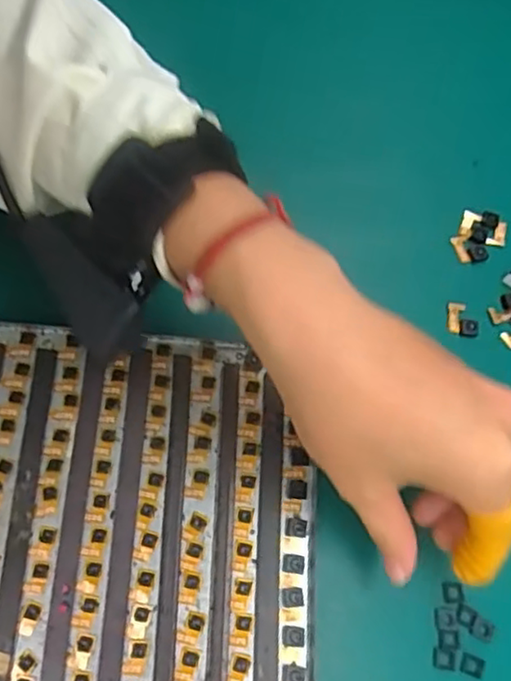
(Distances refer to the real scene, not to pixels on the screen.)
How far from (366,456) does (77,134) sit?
0.167m

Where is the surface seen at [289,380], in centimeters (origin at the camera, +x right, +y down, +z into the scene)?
(1.2, 1.5, 24.4)

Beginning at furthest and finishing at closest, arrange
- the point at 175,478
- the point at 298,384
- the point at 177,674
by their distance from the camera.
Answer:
the point at 175,478 → the point at 177,674 → the point at 298,384

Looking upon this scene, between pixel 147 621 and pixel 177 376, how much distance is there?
0.116 meters

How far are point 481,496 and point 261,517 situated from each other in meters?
0.110

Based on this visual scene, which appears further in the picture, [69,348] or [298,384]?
[69,348]

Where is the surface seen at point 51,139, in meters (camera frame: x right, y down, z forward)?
(-0.083, -0.081, 0.260)

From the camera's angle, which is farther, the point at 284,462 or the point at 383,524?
the point at 284,462

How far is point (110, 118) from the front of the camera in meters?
0.252

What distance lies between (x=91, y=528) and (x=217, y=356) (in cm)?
10.5

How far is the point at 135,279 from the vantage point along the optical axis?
0.897 feet

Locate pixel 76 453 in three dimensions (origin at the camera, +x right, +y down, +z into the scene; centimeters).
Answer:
(-8.7, 5.5, 30.6)

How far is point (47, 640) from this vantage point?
278 millimetres

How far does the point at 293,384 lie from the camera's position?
0.244 meters

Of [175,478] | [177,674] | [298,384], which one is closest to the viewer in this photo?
[298,384]

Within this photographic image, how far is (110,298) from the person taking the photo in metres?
0.266

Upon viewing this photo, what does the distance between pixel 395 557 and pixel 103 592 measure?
5.13 inches

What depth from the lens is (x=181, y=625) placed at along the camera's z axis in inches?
11.37

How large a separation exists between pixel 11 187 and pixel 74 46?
0.223ft

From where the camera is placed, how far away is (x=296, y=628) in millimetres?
294

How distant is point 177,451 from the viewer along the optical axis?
1.034 feet

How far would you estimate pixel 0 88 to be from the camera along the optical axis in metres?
0.262

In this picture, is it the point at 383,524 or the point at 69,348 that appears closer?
the point at 383,524
